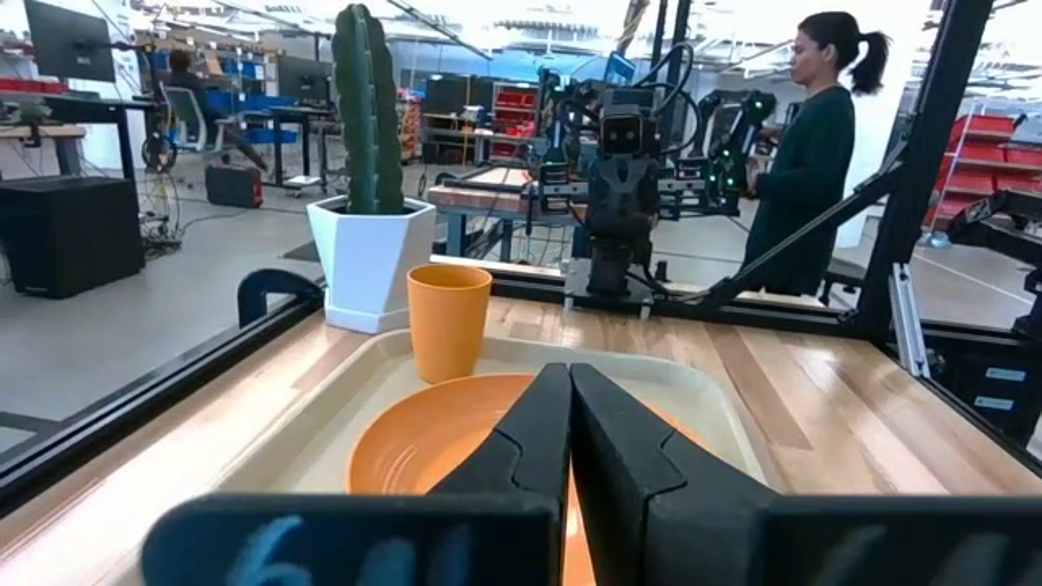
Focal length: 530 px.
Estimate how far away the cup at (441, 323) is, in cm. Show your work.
Physical span ≈ 6.7 cm
Edges: (411, 323), (484, 323)
Apparent span = 484 − 411 = 73 px
Distance from the camera = focal length × physical span ÷ apparent span = 530 × 6.7 ÷ 73 = 48.6 cm
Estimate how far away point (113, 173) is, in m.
3.793
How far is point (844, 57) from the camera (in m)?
1.638
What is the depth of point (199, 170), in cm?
553.4
